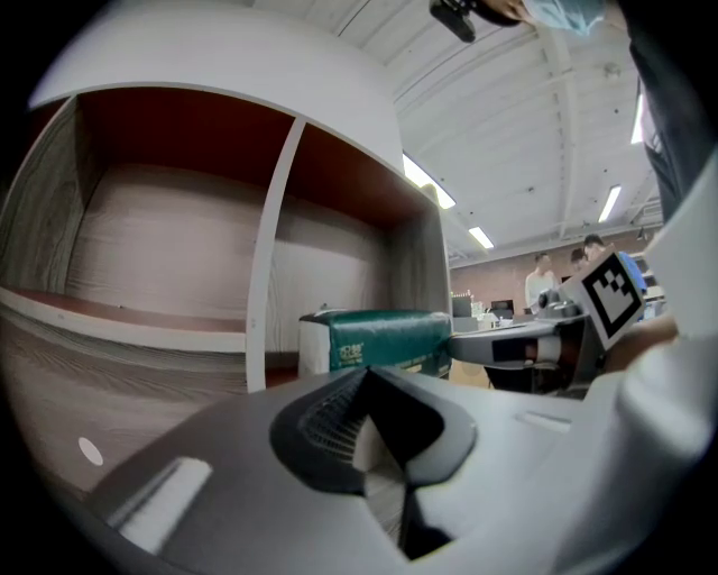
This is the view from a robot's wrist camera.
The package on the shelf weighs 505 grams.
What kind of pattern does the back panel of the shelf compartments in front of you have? Wood grain
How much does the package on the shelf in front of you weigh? 505 grams
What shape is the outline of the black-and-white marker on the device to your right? Square
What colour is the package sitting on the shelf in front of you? The package is mostly dark green.
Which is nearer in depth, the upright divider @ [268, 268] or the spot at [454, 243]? upright divider @ [268, 268]
